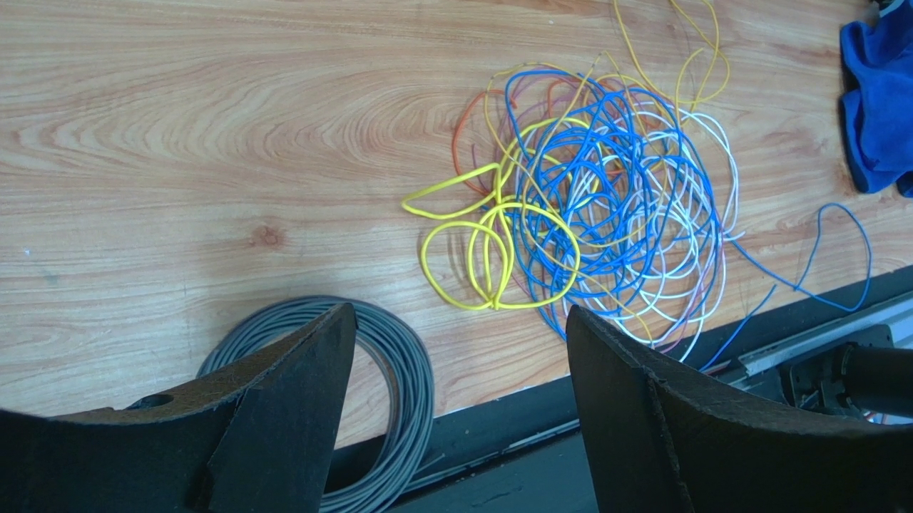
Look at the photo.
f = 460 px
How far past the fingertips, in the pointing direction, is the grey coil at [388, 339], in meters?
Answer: 0.048 meters.
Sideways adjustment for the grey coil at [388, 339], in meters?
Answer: Left: 0.040 meters.
